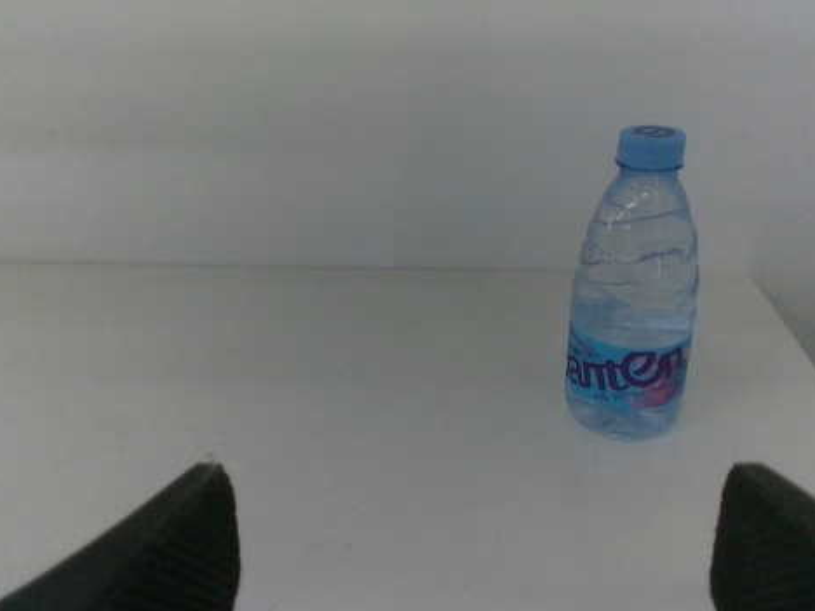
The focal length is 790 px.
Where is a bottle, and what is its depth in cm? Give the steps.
Position in the image: (634, 288)
Edge pixels: (624, 438), (645, 125)
Size in pixels = √((645 - 624)² + (438 - 125)²) = 314 px
True size ≈ 16.9 cm
Distance = focal length · true size / size in pixels = 790 · 16.9 / 314 = 42.5 cm
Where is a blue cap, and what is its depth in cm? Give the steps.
Position in the image: (650, 145)
Edge pixels: (619, 147), (683, 147)
Size in pixels = 683 - 619 = 64 px
True size ≈ 3.0 cm
Distance = focal length · true size / size in pixels = 790 · 3.0 / 64 = 37.0 cm
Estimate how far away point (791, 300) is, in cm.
64.7
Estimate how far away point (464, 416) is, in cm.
46.8
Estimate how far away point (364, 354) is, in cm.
53.0
